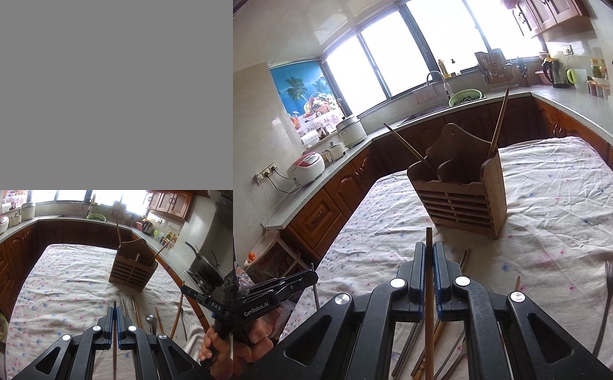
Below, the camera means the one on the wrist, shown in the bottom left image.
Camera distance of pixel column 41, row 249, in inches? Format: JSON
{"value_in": 44.4}

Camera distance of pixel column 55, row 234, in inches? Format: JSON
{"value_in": 42.0}

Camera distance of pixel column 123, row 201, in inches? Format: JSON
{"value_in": 58.2}

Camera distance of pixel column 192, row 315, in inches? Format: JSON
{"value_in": 15.0}

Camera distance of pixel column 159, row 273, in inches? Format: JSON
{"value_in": 22.7}

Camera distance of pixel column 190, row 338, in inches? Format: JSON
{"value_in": 10.7}

